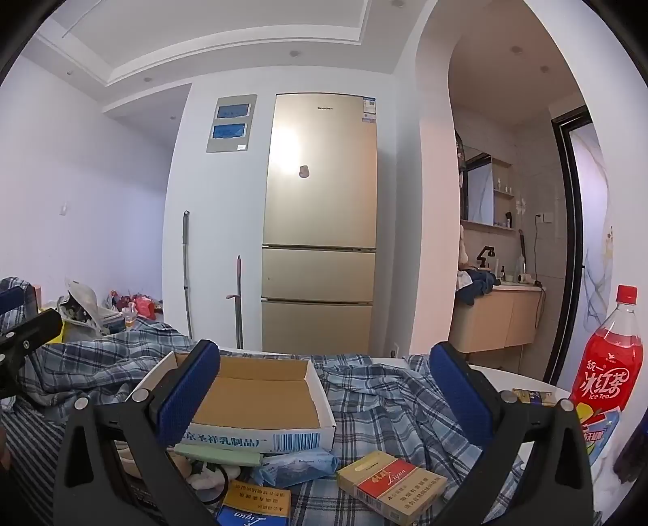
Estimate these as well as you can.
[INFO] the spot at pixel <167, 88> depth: 1.5 metres.
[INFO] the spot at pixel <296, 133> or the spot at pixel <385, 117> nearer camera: The spot at pixel <296, 133>.
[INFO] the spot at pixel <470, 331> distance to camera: 1.2 metres.
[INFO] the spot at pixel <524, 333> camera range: 1.2 metres.
